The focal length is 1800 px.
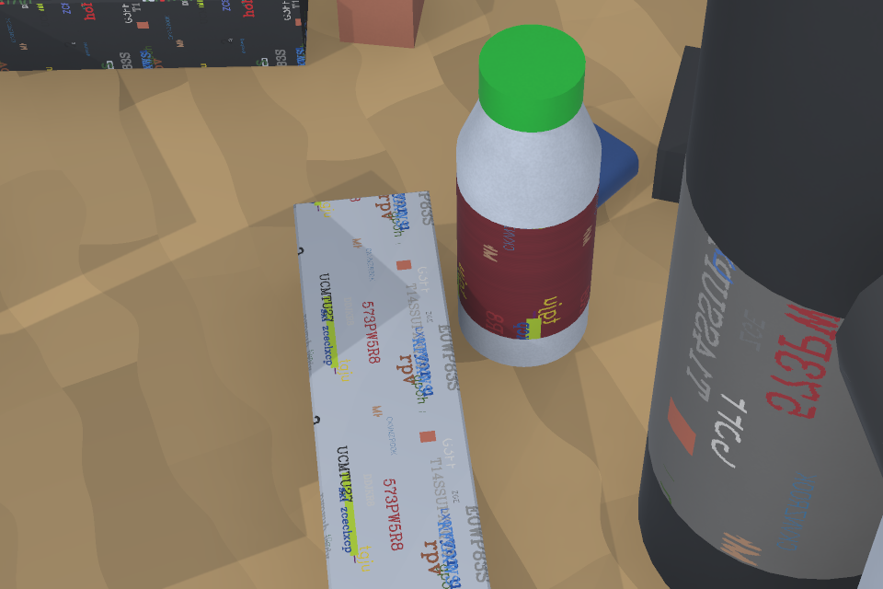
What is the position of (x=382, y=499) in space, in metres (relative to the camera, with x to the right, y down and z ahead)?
(-0.017, 0.058, 0.511)

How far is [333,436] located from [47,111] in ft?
0.673

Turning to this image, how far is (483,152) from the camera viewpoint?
0.519 meters

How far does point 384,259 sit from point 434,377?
4.8 centimetres

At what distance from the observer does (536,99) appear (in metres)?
0.496

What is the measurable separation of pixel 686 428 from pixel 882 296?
0.396 feet

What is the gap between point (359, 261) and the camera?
0.564 meters

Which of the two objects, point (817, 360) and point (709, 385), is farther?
point (709, 385)

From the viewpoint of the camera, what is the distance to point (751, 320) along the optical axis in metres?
0.418

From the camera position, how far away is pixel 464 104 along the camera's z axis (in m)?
0.657

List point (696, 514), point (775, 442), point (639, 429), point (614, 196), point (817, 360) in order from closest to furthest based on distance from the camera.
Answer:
point (817, 360) → point (775, 442) → point (696, 514) → point (639, 429) → point (614, 196)

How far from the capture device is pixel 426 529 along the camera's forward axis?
0.504 meters

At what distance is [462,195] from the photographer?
0.538 m

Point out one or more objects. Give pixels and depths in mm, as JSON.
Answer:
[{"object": "bottle", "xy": [527, 200], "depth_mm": 520}]

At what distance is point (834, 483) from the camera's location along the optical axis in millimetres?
452

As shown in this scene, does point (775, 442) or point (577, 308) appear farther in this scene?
point (577, 308)

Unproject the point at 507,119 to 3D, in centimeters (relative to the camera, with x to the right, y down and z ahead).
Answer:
(1.8, -4.9, 50.5)

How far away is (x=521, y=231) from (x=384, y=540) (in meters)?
0.100
